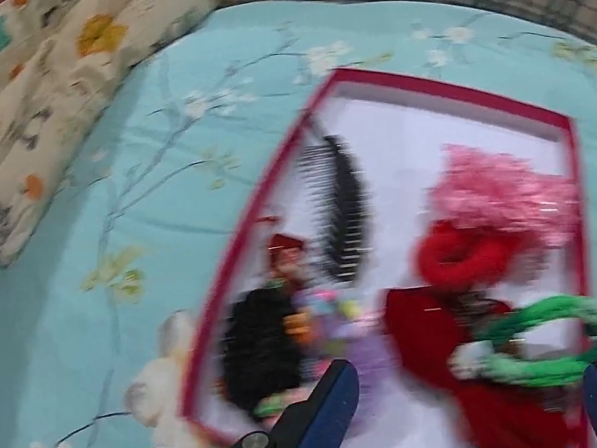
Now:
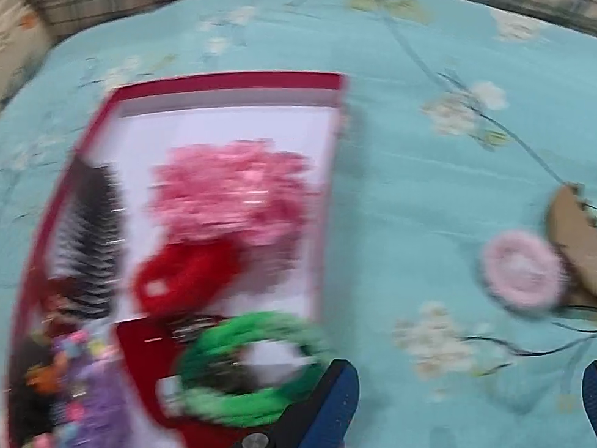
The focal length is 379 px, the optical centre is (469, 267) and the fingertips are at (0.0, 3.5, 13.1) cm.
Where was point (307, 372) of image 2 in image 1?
out of view
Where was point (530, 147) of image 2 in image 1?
out of view
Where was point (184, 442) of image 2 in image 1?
[462, 403]
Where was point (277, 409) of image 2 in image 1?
[578, 371]
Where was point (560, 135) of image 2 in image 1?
out of view
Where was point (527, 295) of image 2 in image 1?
out of view
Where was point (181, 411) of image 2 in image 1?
[476, 373]
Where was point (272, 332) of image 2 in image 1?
[582, 312]
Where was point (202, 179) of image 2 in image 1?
[495, 179]
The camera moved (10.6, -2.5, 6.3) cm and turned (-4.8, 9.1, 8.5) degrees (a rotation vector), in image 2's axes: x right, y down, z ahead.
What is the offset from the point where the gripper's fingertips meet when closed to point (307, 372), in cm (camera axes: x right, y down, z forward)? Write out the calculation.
Match in image 1: out of view, so can't triangulate
Estimated depth ≈ 13.8 cm
Right of the camera ≈ -6.5 cm
Down from the camera ≈ 4.2 cm
Offset = (right, down, depth) - fingertips = (-6.5, 4.2, 13.8) - (0.0, 3.5, 13.1) = (-6.5, 0.7, 0.7) cm
Between the fingers? no
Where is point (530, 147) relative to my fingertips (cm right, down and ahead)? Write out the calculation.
Match in image 1: out of view, so can't triangulate
Estimated depth ≈ 28.9 cm
Right of the camera ≈ 4.8 cm
Down from the camera ≈ -9.6 cm
Offset = (right, down, depth) - fingertips = (4.8, -9.6, 28.9) - (0.0, 3.5, 13.1) = (4.8, -13.1, 15.8) cm
Between the fingers? no
